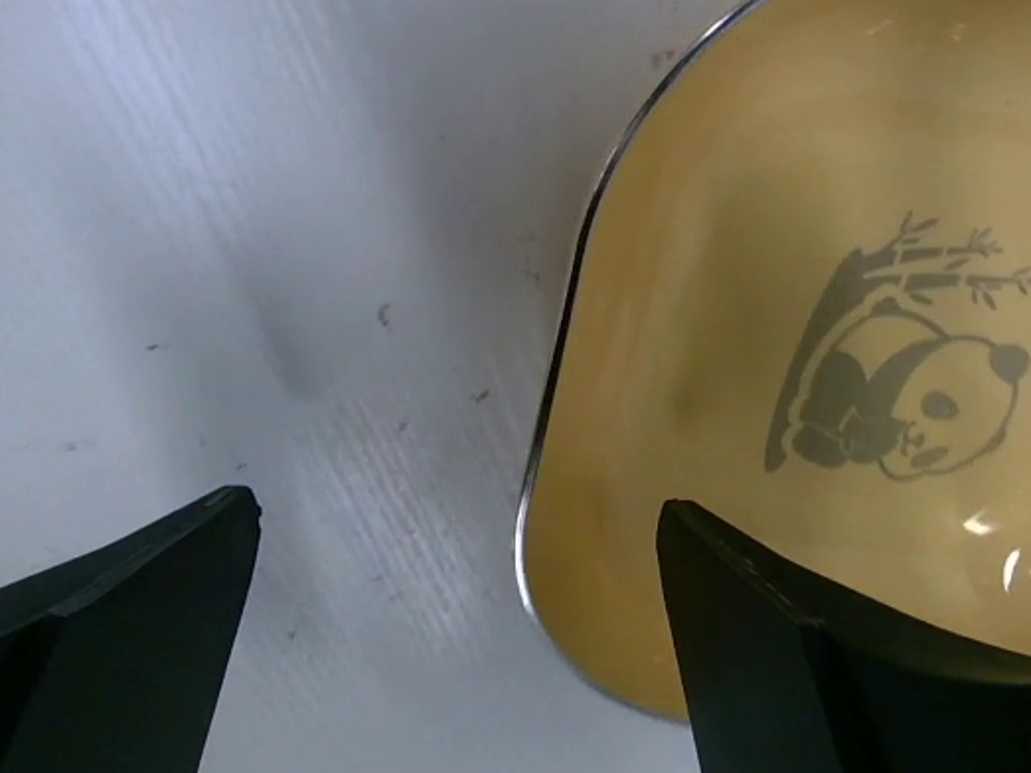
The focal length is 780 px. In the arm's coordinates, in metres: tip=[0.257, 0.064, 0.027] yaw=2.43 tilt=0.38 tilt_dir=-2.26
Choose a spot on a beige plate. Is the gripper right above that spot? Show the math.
Beige plate: pixel (832, 337)
Going straight down, the gripper lands at: (457, 449)
Error right in the image ≈ 0.074 m
Error up in the image ≈ 0.029 m
Image right, in the arm's axes = (cos(yaw), sin(yaw)) = (cos(2.43), sin(2.43)) = (-0.757, 0.653)
Image up, in the arm's axes = (-sin(yaw), cos(yaw)) = (-0.653, -0.757)
Move = error right × image right + error up × image up = 0.074 × (-0.757, 0.653) + 0.029 × (-0.653, -0.757) = (-0.075, 0.026) m
New position = tip + move = (0.257, 0.064) + (-0.075, 0.026) = (0.182, 0.090) m
Distance to move = √((-0.075)² + 0.026²) = 0.079 m
Lined up (within 0.02 m)? 0.079 ≥ 0.02, so no
